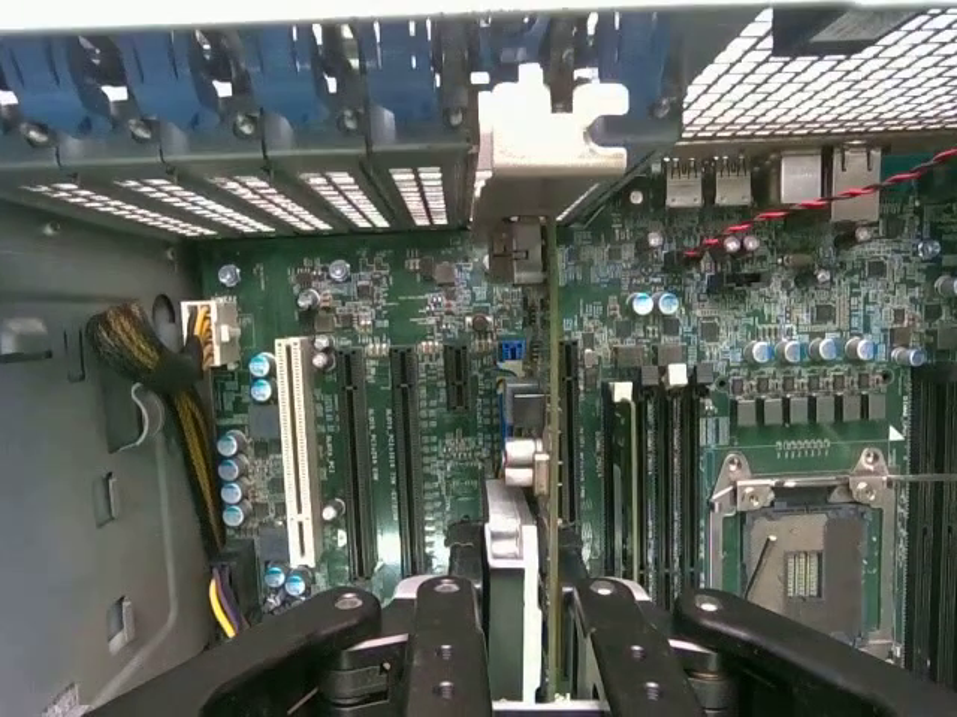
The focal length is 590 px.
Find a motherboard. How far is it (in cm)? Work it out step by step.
Pixel: (742, 384)
Edge pixels: (215, 399), (933, 418)
Span in pixels = √((933 - 215)² + (418 - 399)²) = 718 px
Physical span ≈ 28.2 cm
Distance from the camera = focal length × physical span / span in pixels = 590 × 28.2 / 718 = 23.2 cm
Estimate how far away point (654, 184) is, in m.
0.215
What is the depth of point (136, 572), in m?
0.184
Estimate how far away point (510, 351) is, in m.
0.222
